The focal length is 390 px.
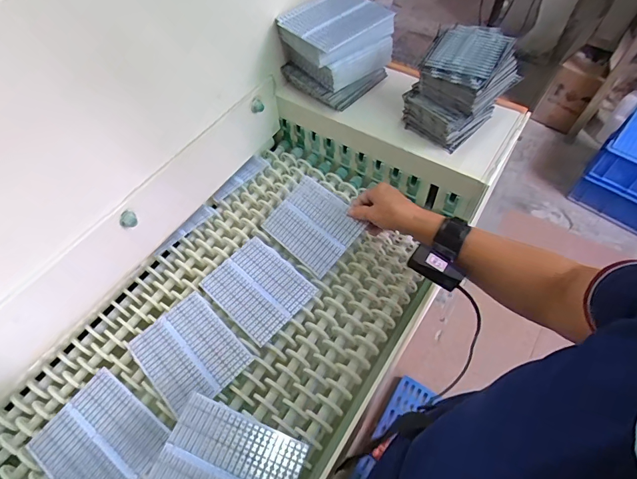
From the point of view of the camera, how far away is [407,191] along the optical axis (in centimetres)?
69.3

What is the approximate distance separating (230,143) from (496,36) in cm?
45.2

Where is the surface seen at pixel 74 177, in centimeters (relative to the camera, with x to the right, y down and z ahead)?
(-38.2, -9.8, 60.7)

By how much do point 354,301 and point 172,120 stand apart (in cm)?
43.0

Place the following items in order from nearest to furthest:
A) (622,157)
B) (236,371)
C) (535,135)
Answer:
1. (236,371)
2. (622,157)
3. (535,135)

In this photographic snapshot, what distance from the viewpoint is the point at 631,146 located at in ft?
5.039

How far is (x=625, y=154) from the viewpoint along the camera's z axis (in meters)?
1.517

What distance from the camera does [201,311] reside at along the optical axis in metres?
0.585

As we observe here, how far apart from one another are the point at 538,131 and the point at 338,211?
1832 millimetres

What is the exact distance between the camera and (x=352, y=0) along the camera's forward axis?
0.622 metres

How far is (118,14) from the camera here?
1.802 ft

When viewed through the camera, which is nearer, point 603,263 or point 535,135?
point 603,263

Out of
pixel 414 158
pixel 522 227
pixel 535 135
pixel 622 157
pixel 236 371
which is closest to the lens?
pixel 236 371

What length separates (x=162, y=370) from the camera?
543 millimetres

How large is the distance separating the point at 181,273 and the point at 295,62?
41.2 cm

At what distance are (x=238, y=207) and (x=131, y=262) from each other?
0.196 metres

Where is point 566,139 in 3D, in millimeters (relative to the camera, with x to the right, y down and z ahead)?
(1268, -510, 1985)

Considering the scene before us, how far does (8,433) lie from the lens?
520mm

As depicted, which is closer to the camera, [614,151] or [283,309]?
[283,309]

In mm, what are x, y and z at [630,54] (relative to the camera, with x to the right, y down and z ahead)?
(1478, -878, 1831)

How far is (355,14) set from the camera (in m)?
0.614

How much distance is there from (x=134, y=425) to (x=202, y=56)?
54.6 cm
